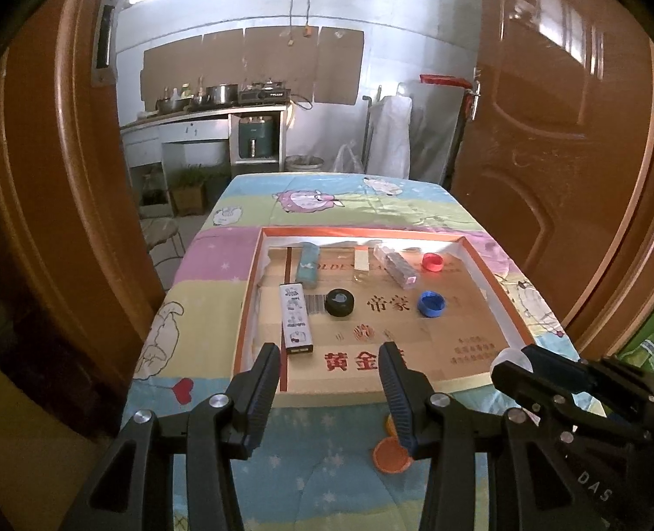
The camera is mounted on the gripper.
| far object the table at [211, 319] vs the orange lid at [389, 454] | The table |
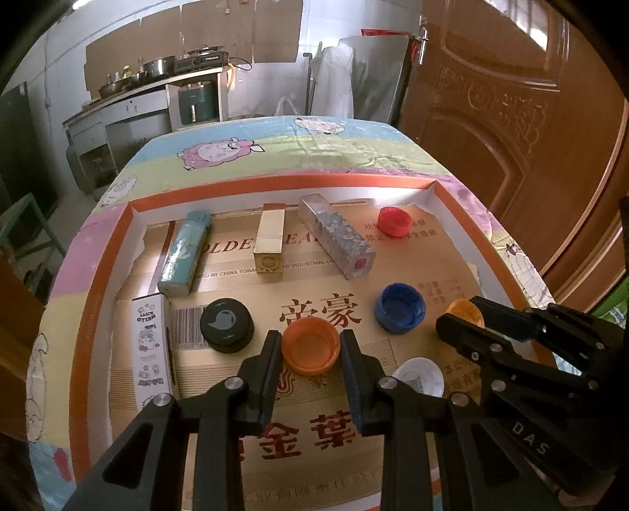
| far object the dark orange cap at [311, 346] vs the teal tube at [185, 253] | The teal tube |
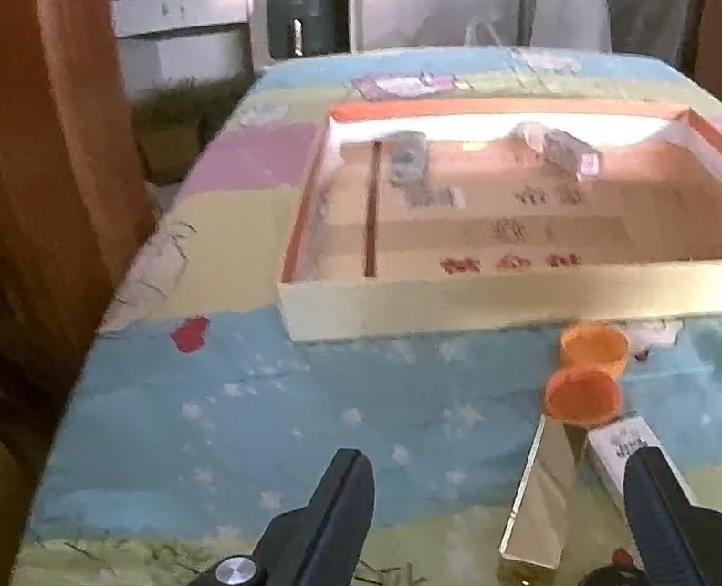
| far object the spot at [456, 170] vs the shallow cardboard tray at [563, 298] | The spot at [456, 170] |
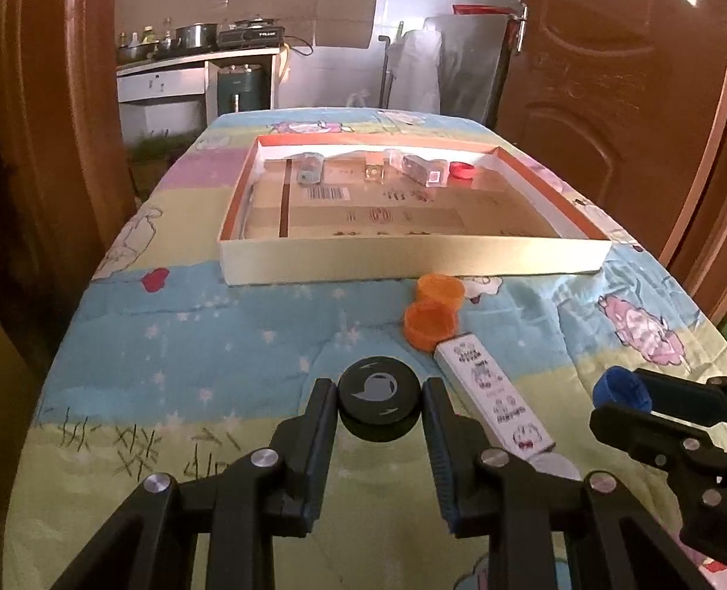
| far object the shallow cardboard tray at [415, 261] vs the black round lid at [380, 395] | The shallow cardboard tray |
